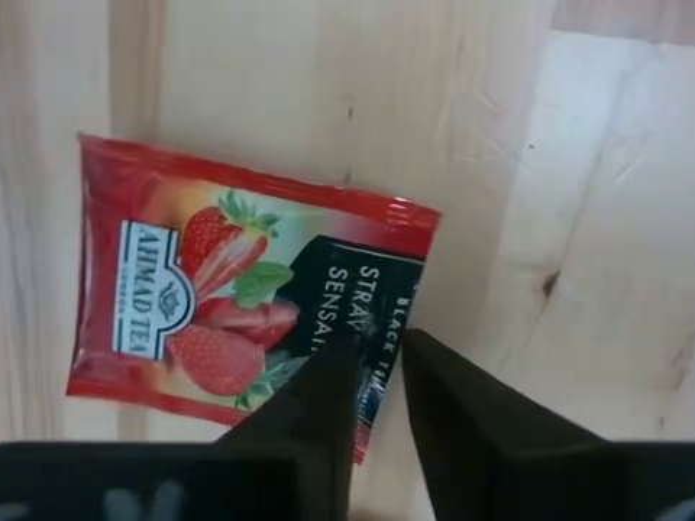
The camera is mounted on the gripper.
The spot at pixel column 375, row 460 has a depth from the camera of 10.8 centimeters.
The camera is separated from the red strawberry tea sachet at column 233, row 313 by 8.9 centimeters.
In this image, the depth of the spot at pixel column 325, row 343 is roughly 9.0 centimeters.
